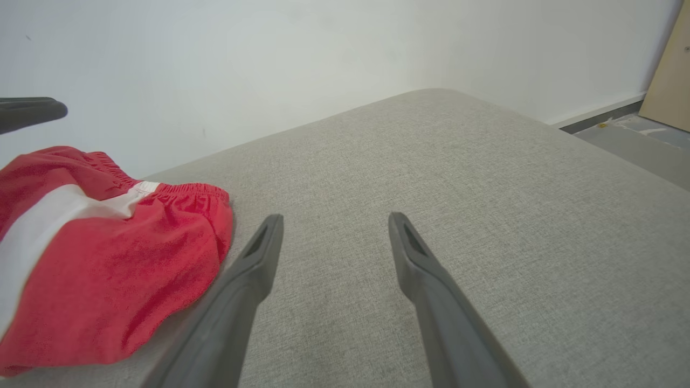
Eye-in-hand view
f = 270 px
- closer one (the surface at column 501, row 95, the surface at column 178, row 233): The surface at column 178, row 233
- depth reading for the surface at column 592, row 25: 0.60 metres
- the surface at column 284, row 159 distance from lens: 0.34 metres
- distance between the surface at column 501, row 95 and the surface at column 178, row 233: 0.76 metres
